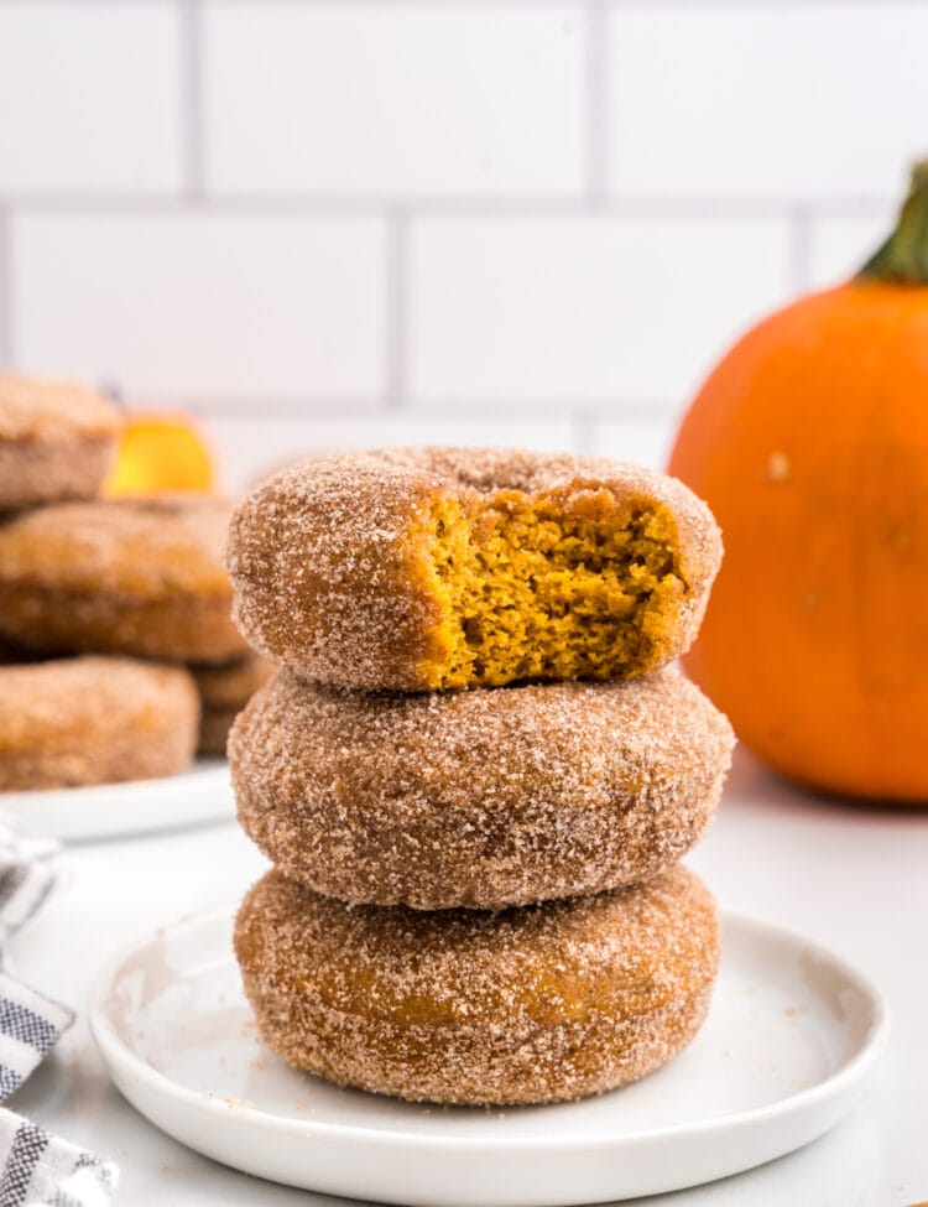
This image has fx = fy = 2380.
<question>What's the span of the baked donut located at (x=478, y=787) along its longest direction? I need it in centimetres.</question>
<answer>8.3 centimetres</answer>
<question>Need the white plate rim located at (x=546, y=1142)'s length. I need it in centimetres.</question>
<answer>12.6 centimetres</answer>
